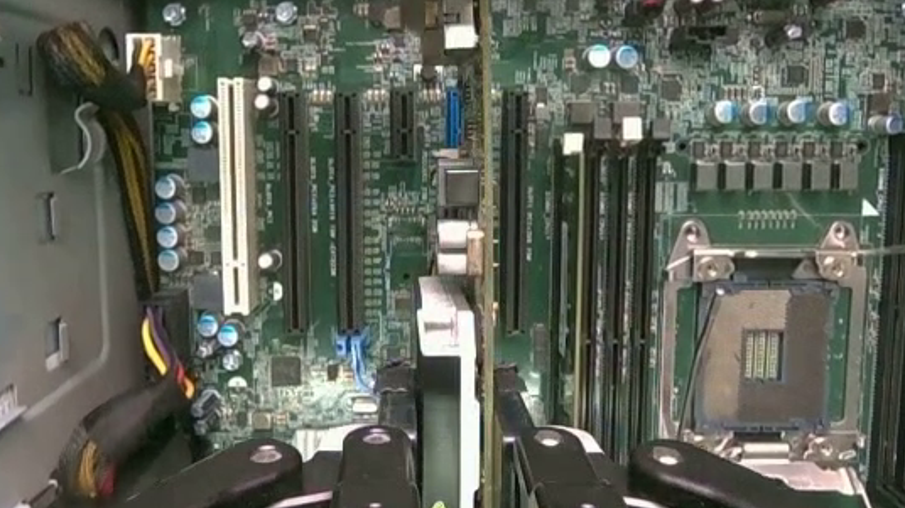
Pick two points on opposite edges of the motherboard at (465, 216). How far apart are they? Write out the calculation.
Physical size ~ 27.0 cm
Edges: (162, 224), (885, 205)
Size in the image = sqrt((885 - 162)**2 + (224 - 205)**2) = 723 px
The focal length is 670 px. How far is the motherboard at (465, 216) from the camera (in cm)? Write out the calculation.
Distance from the camera = focal length * physical size / size in the image = 670 * 27.0 / 723 = 25.0 cm
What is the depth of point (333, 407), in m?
0.257
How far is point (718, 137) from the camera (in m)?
0.245
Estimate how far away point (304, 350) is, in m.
0.256
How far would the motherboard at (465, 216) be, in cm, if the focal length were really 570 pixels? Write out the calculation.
Distance from the camera = focal length * physical size / size in the image = 570 * 27.0 / 723 = 21.3 cm
